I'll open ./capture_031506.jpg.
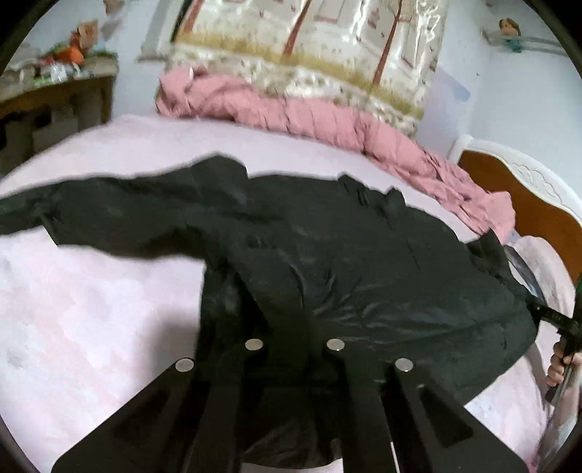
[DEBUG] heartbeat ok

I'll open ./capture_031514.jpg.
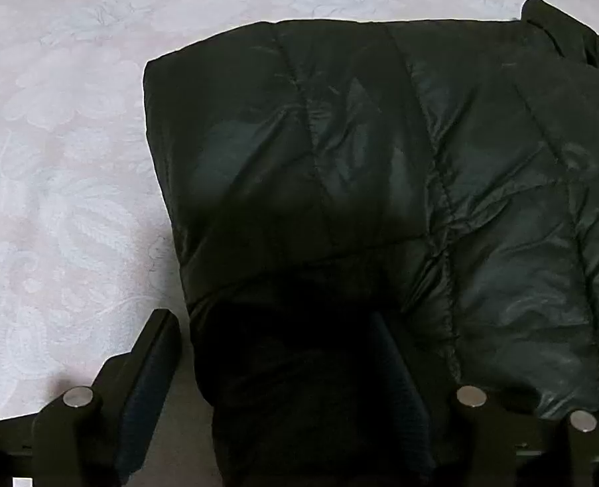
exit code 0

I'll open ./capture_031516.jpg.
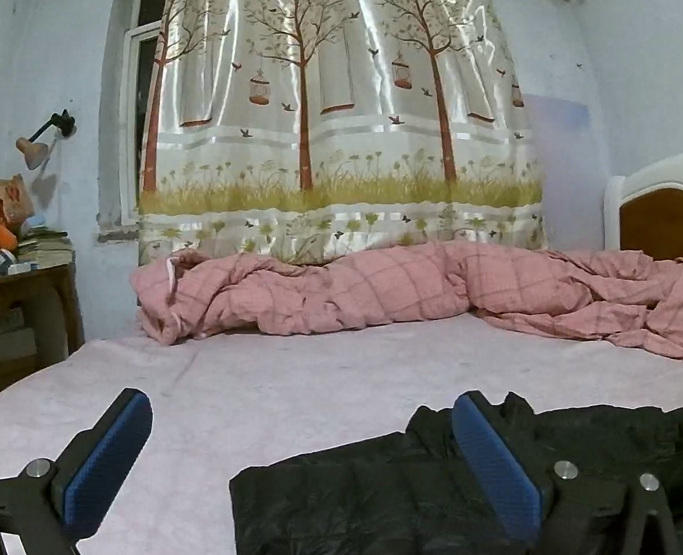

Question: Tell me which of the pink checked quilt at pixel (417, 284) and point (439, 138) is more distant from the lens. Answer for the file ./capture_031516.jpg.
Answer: point (439, 138)

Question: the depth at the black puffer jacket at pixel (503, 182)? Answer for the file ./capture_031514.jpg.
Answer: 12.0cm

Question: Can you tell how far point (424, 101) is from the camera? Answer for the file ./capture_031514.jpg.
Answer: 12.9cm

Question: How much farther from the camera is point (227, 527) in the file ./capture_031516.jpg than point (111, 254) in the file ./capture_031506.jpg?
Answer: 10.7cm

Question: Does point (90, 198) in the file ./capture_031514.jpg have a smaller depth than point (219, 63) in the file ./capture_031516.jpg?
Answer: yes

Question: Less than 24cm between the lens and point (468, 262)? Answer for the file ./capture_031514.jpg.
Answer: yes

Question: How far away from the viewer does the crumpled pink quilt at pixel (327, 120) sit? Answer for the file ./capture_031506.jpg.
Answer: 85.1cm

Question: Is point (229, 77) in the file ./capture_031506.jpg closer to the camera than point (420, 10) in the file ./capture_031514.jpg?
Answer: no

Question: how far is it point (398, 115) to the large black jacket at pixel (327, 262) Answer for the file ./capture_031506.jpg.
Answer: 131.4cm

